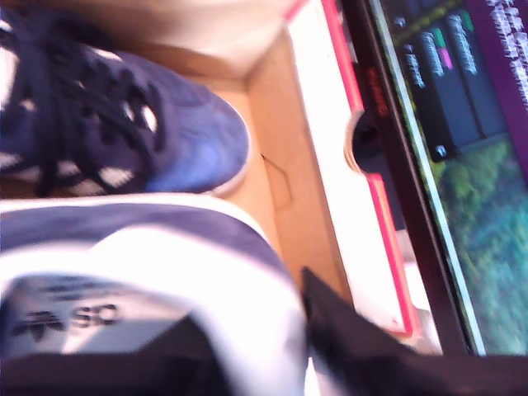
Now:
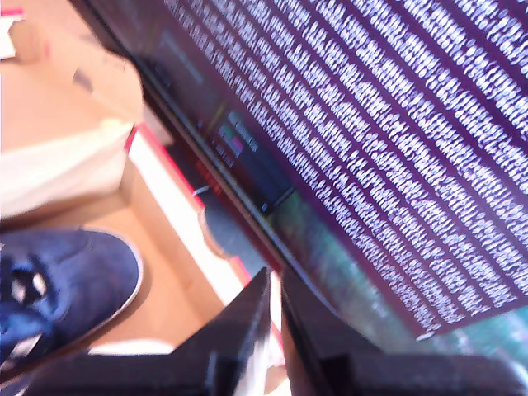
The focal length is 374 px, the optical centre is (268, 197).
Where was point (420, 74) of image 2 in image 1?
out of view
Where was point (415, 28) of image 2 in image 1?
out of view
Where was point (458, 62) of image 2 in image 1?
out of view
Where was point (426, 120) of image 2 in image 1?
out of view
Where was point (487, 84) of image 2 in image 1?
out of view
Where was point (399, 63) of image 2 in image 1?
out of view
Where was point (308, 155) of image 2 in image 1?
out of view
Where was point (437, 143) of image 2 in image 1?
out of view
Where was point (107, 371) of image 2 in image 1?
on the gripper
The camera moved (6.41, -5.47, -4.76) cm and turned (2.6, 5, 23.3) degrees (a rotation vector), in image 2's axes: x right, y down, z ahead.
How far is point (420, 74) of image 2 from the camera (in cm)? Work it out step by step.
Same point in image 1: out of view, so can't triangulate
Depth by eye ~ 17.1 cm
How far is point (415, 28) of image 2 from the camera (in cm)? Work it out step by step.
Same point in image 1: out of view, so can't triangulate
Depth by eye ~ 16.6 cm
